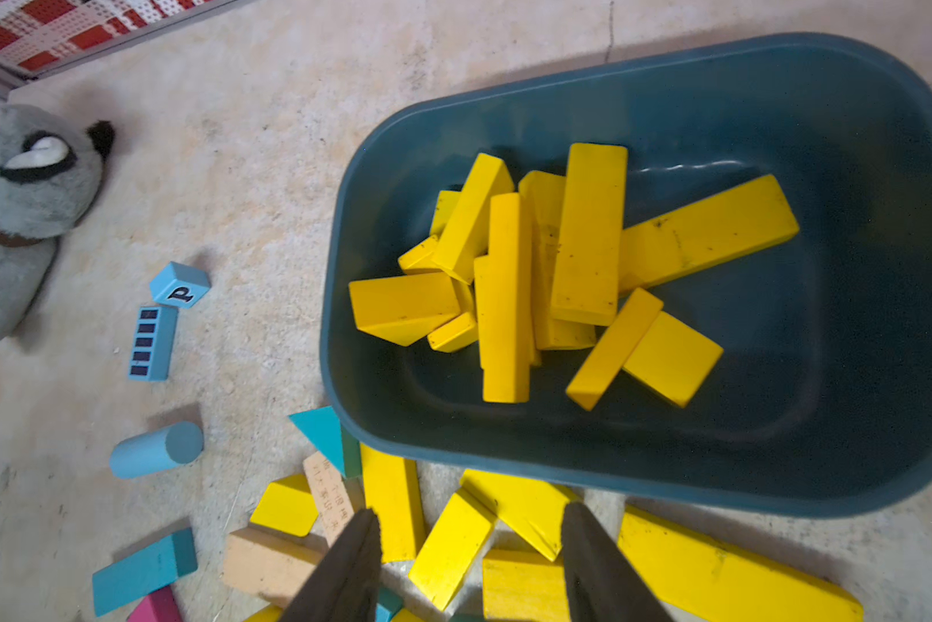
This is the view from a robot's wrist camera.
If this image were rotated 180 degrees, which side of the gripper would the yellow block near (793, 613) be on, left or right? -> Left.
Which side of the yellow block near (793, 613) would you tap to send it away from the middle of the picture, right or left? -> Left.
